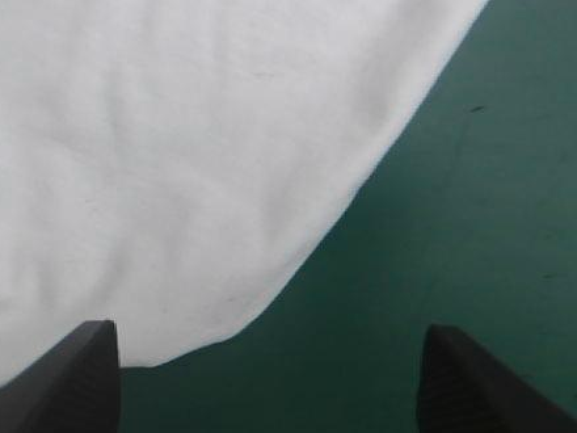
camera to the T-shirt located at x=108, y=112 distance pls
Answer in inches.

About 7.6 in.

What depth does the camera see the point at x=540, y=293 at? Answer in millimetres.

The depth is 204 mm.

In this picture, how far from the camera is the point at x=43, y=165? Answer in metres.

The depth is 0.193 m.

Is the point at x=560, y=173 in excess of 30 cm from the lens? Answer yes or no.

no

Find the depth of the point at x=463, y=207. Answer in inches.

About 7.9 in.

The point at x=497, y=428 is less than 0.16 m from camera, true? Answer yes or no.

yes

